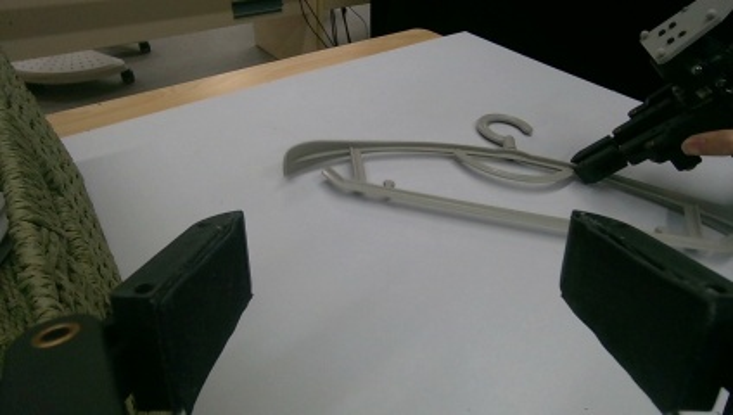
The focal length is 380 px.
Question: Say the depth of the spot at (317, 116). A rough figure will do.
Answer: 42 centimetres from the camera.

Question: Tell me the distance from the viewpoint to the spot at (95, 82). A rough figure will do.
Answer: 162 centimetres from the camera.

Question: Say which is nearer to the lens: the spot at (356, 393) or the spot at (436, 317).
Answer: the spot at (356, 393)

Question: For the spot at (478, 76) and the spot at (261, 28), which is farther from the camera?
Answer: It would be the spot at (261, 28).

